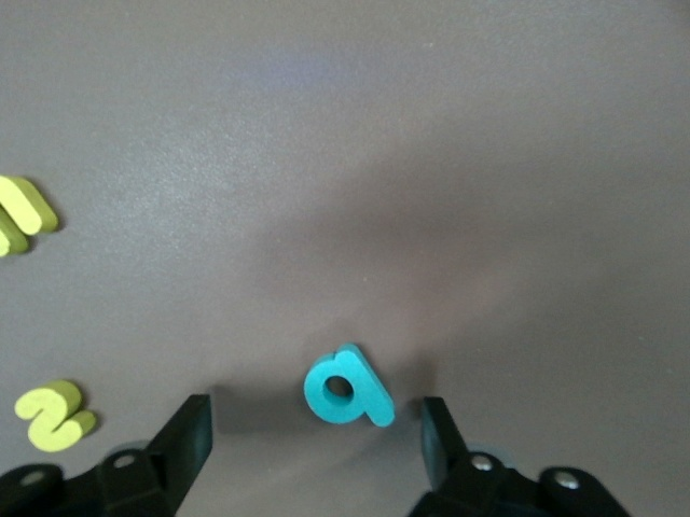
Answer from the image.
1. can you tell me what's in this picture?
a few colourful toy characters lie on a plain grey surface, with two black gripper fingers poking in from the bottom.
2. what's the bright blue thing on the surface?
a toy letter
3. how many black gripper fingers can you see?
two
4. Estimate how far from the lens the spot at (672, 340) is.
Roughly 5.7 in from the viewpoint.
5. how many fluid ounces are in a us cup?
8 fluid ounces
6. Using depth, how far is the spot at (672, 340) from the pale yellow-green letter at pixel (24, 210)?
About 9.0 in.
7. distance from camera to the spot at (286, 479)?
Somewhere near 6.3 in.
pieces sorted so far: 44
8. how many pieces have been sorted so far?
44 pieces have been sorted so far.
